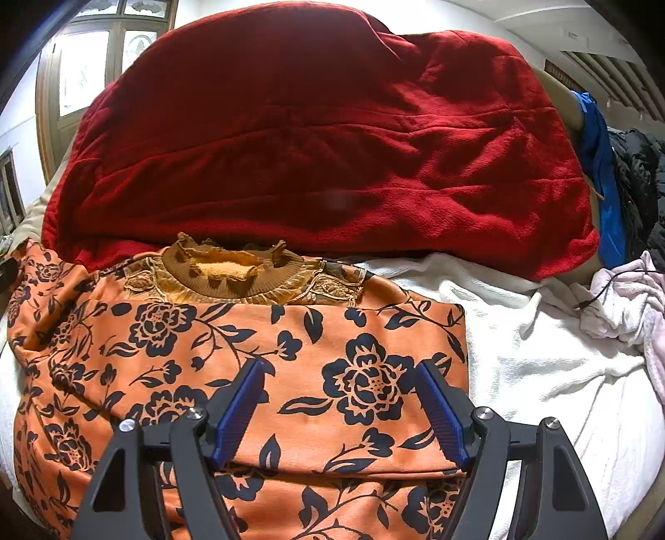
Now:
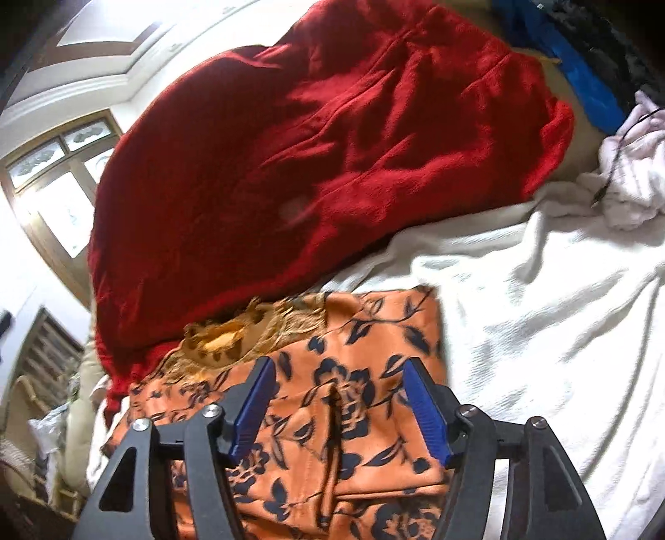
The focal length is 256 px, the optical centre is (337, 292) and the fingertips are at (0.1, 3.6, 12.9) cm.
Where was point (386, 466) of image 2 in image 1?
[421, 450]
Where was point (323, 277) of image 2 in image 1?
[355, 256]
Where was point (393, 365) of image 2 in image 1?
[438, 360]
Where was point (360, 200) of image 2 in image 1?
[422, 210]
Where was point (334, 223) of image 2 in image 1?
[393, 215]
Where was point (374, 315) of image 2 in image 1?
[422, 312]
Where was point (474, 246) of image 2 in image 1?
[489, 294]
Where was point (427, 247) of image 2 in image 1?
[455, 277]
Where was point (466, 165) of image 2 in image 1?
[511, 233]
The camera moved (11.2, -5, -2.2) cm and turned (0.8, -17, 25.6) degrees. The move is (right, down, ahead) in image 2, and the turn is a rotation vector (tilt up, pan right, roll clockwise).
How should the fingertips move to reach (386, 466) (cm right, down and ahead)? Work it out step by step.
Match in image 1: (421, 450)
Lens distortion: too large to triangulate
Depth by eye ≈ 14.2 cm
Right of the camera ≈ 3.3 cm
Down from the camera ≈ 11.9 cm
Offset = (right, down, depth) - fingertips = (3.3, 11.9, 14.2) - (0.1, 3.6, 12.9) = (3.2, 8.3, 1.3) cm
Is that point where the fingertips would close? no
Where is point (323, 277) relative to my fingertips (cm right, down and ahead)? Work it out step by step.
Match in image 1: (355, 256)
Lens distortion: small
With the camera's turn undone = (355, 256) rotated by (-0.8, 17, -25.6) degrees = (414, 236)
Parallax in x = 414 - 323 = 91 px
Pixels from centre = 414 - 337 = 77 px
Depth = (focal length × move right - pixels from centre × move ahead) / parallax = (256 × 11.2 - 77 × (-2.2)) / 91 = (2867.2 - (-169.4)) / 91 = 3036.6 / 91 = 33.4 cm
Right of the camera = (x - centre x) × depth / focal length = (323 - 337) × 33.4 / 256 = -1.8 cm
Down from the camera = (y - centre y) × depth / focal length = (277 - 292) × 33.4 / 256 = -2.0 cm
Offset = (right, down, depth) - fingertips = (-1.8, -2.0, 33.4) - (0.1, 3.6, 12.9) = (-1.9, -5.6, 20.5) cm
Is that point where the fingertips would close? no
